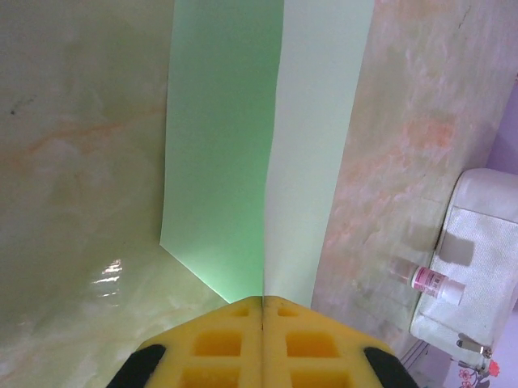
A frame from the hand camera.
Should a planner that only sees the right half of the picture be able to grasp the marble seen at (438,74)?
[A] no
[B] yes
B
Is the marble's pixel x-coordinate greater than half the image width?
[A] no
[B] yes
B
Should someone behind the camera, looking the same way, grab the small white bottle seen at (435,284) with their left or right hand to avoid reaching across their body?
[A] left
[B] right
B
